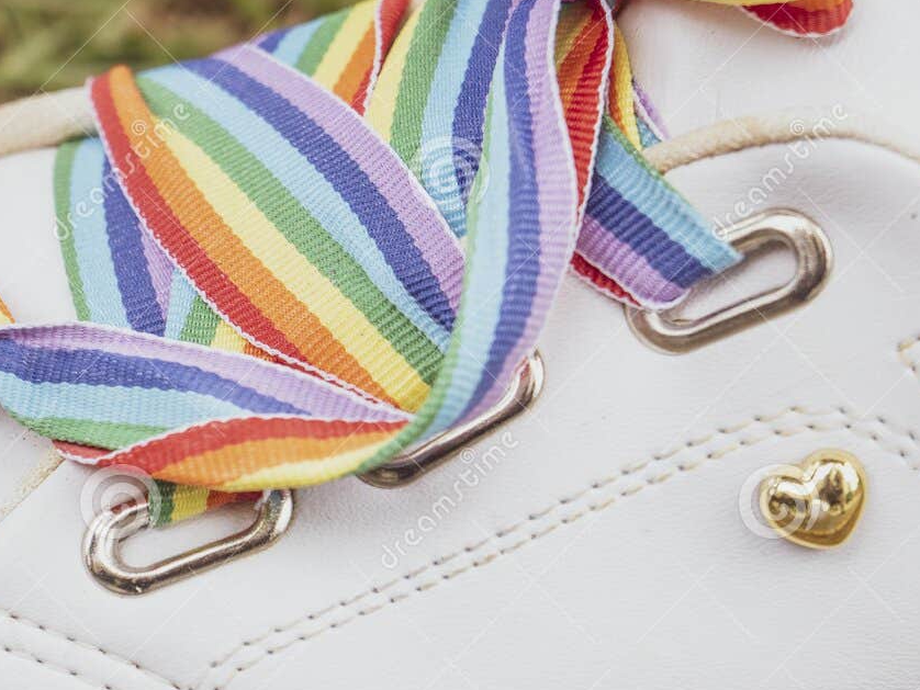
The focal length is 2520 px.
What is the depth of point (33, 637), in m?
0.289
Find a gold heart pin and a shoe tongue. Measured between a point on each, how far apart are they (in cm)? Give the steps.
Gold heart pin: pixel (815, 498), depth ≈ 27.4 cm
Shoe tongue: pixel (846, 63), depth ≈ 27.4 cm
Gap across the image ≈ 4.7 cm
Depth gap = 27.4 − 27.4 = 0.0 cm
Distance = √(gap across the image² + depth gap²) = √(4.7² + 0.0²) = 4.7 cm
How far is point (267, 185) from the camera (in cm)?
29.4
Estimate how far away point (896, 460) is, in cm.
27.6
